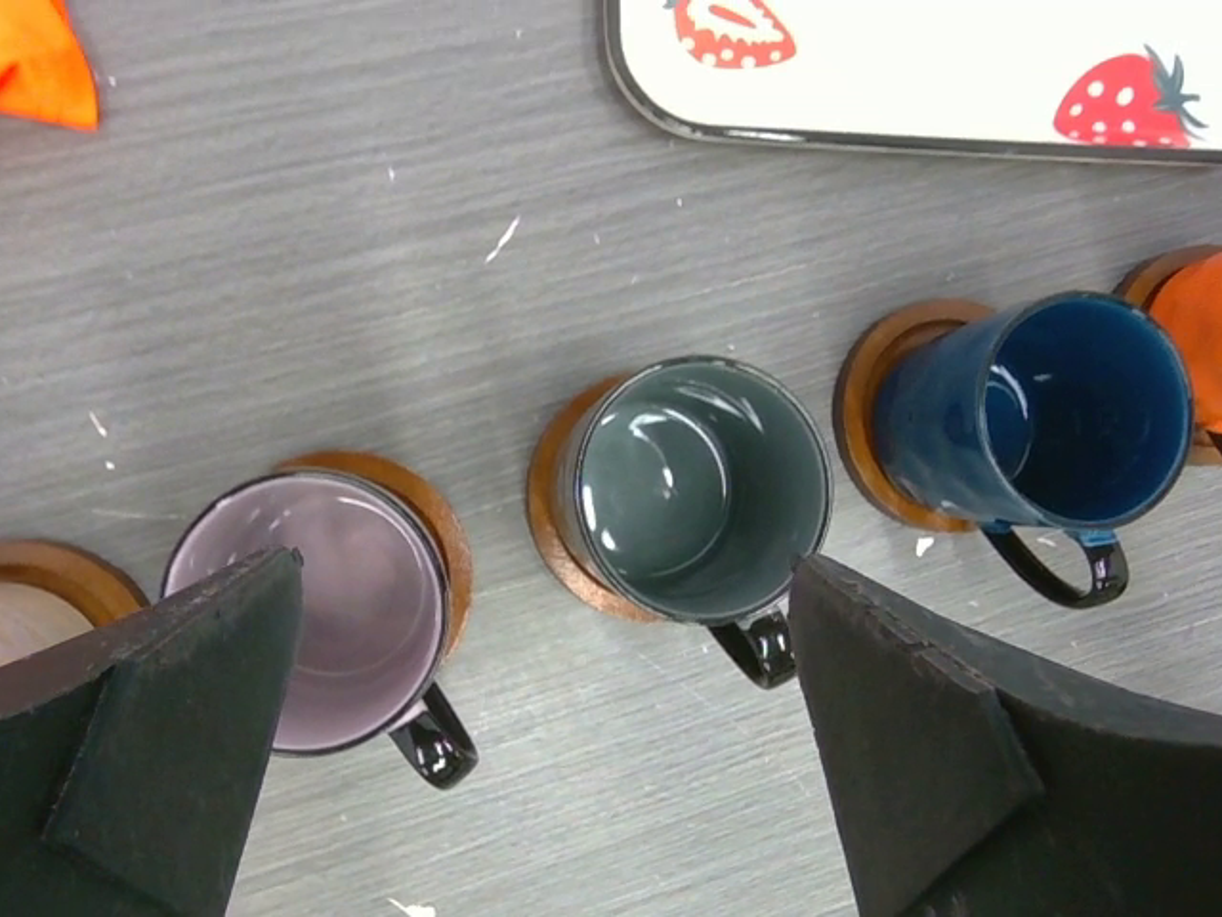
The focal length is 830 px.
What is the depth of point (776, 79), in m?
0.382
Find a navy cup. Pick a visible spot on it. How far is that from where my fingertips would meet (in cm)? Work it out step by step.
Where the fingertips would meet: pixel (543, 563), depth ≈ 14.9 cm
Navy cup: pixel (1032, 411), depth ≈ 37.4 cm
Forward = object depth - fingertip depth = 37.4 - 14.9 = 22.5 cm
Right of the fingertips ≈ 21.9 cm
Down from the fingertips ≈ -4.2 cm
Distance = √(forward² + right² + down²) = √(22.5² + 21.9² + (-4.2)²) = 31.7 cm
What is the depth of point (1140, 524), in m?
0.405
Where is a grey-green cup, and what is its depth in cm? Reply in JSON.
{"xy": [690, 482], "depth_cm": 36.1}
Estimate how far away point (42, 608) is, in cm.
29.6
